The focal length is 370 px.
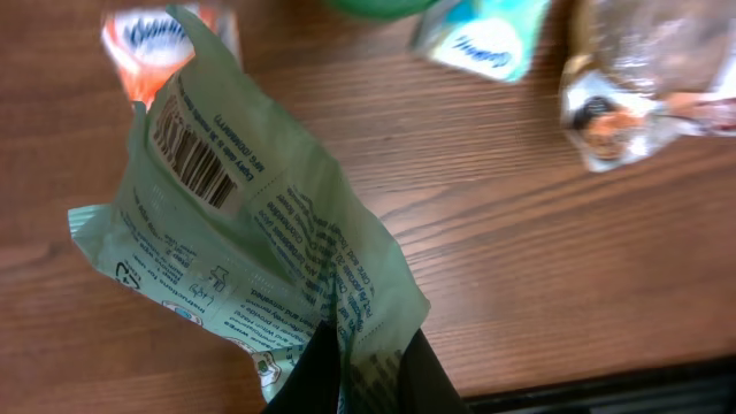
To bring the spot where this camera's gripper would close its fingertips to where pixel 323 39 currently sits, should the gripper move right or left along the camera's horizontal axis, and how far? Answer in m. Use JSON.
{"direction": "left", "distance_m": 0.023}

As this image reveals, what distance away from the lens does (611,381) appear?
0.333 meters

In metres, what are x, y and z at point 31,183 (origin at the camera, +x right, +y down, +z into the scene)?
(-0.197, -0.014, 0.216)

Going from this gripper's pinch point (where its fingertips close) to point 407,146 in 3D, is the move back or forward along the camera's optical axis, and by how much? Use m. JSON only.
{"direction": "forward", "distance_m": 0.130}

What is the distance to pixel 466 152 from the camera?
23.1 cm

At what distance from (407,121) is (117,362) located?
0.913 ft

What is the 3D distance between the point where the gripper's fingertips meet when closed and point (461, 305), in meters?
0.205

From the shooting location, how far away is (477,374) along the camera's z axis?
12.53 inches

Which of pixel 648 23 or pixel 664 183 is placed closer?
pixel 648 23

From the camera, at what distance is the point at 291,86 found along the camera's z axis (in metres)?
0.205

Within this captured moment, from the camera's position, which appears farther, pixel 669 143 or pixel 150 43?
pixel 669 143

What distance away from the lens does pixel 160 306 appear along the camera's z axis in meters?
0.261

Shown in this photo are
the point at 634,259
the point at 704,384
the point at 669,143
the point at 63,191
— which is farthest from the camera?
the point at 704,384

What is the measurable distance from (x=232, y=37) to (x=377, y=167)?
0.347ft

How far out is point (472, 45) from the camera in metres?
0.174

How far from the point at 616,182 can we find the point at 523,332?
0.447 ft

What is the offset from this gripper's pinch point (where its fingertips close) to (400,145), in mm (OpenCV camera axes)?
(20, -71, 130)

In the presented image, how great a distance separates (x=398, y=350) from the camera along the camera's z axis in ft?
0.237

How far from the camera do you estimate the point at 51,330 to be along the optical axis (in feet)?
0.860

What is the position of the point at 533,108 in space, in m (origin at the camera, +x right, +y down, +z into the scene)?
(0.098, -0.059, 0.222)

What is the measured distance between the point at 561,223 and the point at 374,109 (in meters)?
0.154

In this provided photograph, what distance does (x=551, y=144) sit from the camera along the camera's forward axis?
23.3cm

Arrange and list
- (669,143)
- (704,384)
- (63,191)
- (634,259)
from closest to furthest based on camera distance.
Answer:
(63,191) → (669,143) → (634,259) → (704,384)

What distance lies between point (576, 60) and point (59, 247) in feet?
1.051

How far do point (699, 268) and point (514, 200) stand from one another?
0.173 metres

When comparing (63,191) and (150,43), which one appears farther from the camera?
(63,191)

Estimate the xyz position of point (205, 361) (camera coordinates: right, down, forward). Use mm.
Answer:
(-127, 119, 287)
